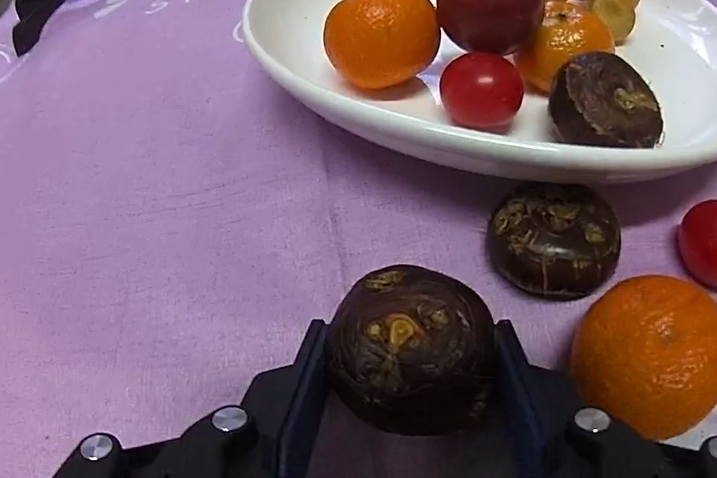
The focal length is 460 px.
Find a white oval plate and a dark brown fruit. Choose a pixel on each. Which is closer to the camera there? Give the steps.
White oval plate: at (706, 73), depth ≈ 19.2 cm
Dark brown fruit: at (409, 341), depth ≈ 10.1 cm
Depths: 10.1 < 19.2
Answer: dark brown fruit
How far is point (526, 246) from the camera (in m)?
0.12
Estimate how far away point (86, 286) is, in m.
0.14
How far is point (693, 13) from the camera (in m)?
0.21
